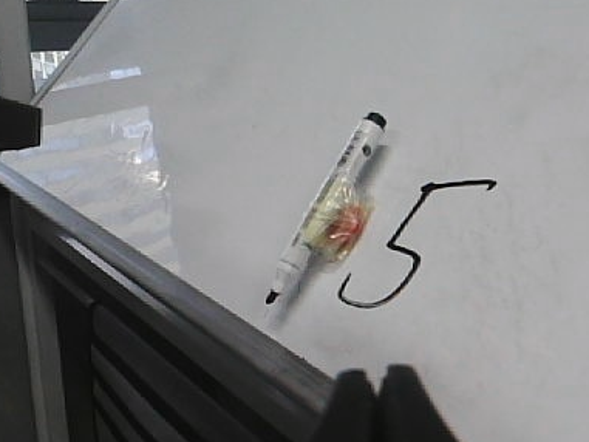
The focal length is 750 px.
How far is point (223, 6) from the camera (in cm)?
73.2
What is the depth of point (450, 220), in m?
0.415
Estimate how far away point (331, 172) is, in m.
0.501
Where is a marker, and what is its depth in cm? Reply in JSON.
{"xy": [364, 142], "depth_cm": 46.7}
